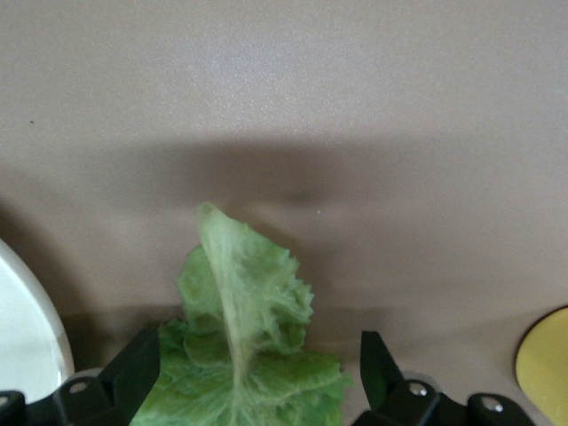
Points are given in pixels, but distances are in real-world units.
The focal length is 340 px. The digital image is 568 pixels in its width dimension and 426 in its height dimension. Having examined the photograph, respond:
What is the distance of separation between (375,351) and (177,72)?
13.7 centimetres

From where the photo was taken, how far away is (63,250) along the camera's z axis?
158 millimetres

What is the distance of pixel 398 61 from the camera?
14.4cm

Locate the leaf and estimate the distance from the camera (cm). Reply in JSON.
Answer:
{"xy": [249, 293], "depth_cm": 14.0}

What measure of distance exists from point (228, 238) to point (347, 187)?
6.0 cm

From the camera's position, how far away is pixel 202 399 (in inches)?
6.32

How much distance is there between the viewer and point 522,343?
6.92 inches

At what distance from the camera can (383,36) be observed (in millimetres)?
142

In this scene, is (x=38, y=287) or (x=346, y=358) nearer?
(x=38, y=287)

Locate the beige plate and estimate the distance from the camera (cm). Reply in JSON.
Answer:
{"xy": [27, 338], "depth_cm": 15.9}

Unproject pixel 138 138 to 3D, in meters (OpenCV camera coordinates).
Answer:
(-0.064, -0.033, 0.148)

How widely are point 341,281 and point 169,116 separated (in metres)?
0.11

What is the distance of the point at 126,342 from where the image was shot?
6.71 inches

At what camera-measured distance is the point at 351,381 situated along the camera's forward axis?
0.18m

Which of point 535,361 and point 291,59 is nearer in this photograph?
point 291,59

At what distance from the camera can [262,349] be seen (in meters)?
0.15

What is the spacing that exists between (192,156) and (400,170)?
0.306ft

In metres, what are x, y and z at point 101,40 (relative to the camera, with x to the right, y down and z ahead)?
(-0.076, -0.071, 0.139)

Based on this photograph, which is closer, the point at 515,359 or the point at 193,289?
the point at 193,289
